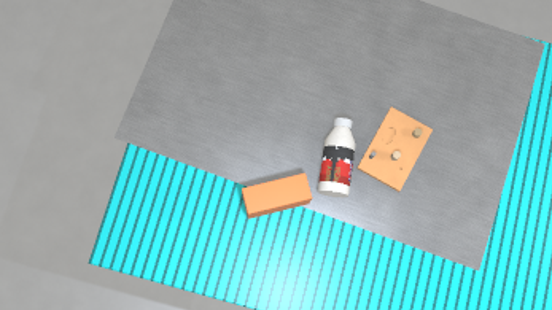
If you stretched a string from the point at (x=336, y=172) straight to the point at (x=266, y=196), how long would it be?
4.7 inches
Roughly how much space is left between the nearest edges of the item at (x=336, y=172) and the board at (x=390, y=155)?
0.5 inches
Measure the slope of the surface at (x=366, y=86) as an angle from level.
0 degrees
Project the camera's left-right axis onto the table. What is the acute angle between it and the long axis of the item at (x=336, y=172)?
81 degrees
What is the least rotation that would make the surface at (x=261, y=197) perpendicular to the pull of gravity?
0 degrees
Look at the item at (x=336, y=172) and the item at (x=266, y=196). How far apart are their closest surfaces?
0.6 inches
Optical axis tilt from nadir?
13 degrees
